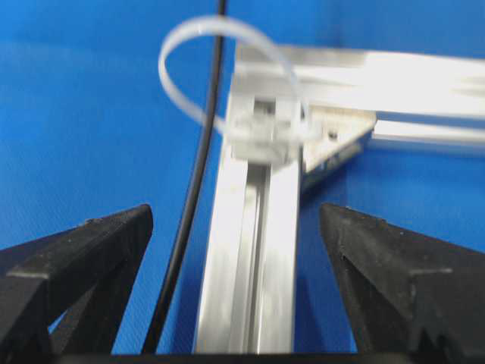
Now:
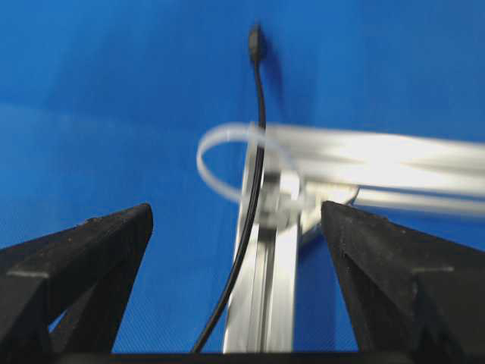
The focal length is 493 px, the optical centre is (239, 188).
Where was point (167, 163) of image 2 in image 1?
[137, 94]
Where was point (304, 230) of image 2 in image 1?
[308, 169]
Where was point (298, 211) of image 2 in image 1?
[300, 145]
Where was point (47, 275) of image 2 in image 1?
on the gripper
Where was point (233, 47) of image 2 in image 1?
out of view
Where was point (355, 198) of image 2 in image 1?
[371, 131]
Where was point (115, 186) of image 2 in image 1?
[71, 122]
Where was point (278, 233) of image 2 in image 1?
[273, 170]
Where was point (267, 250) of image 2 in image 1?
[259, 195]
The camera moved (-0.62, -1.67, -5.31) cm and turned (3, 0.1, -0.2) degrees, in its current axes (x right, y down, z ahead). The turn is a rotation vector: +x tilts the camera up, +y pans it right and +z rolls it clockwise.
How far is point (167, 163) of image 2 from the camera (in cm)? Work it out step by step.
In image 1: (137, 94)
Lens distortion: small
Without the rotation = (137, 94) rotated by (-3, -0.1, 0.2) degrees = (137, 120)
Disparity in y = 120 - 163 = -43 px
Pixels from centre = 120 - 188 = -68 px
Depth = (focal length × move down - pixels from centre × move ahead) / disparity = (493 × (-1.67) - (-68) × (-5.31)) / (-43) = (-823.31 - 361.08) / (-43) = -1184.39 / (-43) = 27.5 cm
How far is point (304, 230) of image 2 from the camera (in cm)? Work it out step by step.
In image 1: (308, 169)
Lens distortion: small
Without the rotation = (308, 169) rotated by (-3, -0.1, 0.2) degrees = (307, 195)
Disparity in y = 195 - 230 = -35 px
Pixels from centre = 195 - 188 = 7 px
Depth = (focal length × move down - pixels from centre × move ahead) / disparity = (493 × (-1.67) - 7 × (-5.31)) / (-35) = (-823.31 - (-37.17)) / (-35) = -786.14 / (-35) = 22.5 cm
